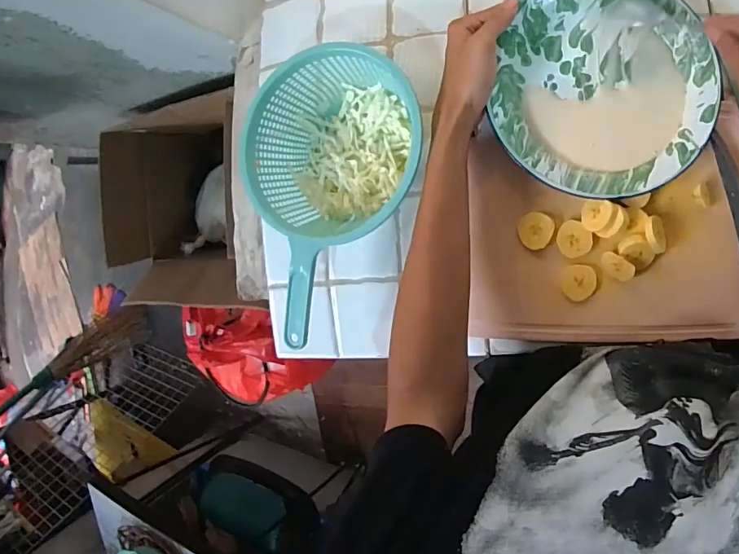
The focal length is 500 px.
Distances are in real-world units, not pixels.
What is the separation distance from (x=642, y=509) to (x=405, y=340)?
0.725 feet

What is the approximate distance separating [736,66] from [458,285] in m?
0.287

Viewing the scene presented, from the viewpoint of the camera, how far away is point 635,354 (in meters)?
0.358

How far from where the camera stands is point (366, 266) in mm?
516

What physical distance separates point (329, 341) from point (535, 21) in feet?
1.266

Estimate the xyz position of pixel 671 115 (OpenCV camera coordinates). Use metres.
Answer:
(0.261, -0.148, 0.370)

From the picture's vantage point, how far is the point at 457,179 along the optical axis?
0.410 m

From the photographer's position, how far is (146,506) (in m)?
1.182

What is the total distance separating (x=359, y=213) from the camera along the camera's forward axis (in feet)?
1.563

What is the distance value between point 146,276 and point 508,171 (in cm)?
66.0

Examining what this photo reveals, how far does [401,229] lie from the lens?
0.501 meters

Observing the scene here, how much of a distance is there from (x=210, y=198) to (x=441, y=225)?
2.172 ft

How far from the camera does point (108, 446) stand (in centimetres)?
166.8

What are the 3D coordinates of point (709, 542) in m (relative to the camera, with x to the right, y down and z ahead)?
(0.155, 0.136, 0.177)

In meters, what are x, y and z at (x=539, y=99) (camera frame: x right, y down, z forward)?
(0.149, -0.164, 0.418)

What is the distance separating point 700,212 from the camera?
38.3cm

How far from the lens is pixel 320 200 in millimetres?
503

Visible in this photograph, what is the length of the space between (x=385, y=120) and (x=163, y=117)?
0.543 metres
